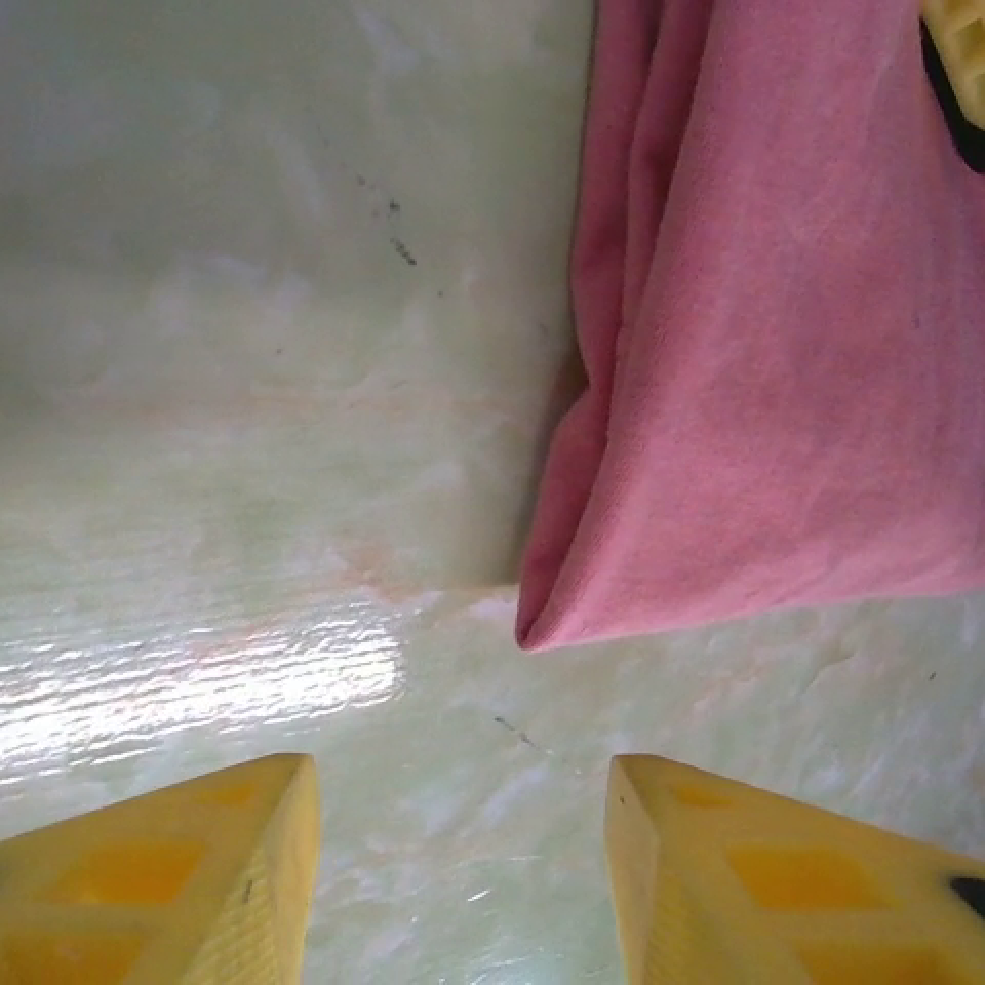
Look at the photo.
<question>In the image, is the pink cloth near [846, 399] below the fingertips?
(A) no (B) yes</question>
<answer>(A) no</answer>
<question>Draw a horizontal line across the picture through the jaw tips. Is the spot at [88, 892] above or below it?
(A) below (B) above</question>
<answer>(A) below</answer>
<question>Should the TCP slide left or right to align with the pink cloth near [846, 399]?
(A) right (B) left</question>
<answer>(A) right</answer>
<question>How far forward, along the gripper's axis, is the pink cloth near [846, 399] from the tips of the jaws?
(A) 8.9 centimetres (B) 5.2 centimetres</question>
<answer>(A) 8.9 centimetres</answer>
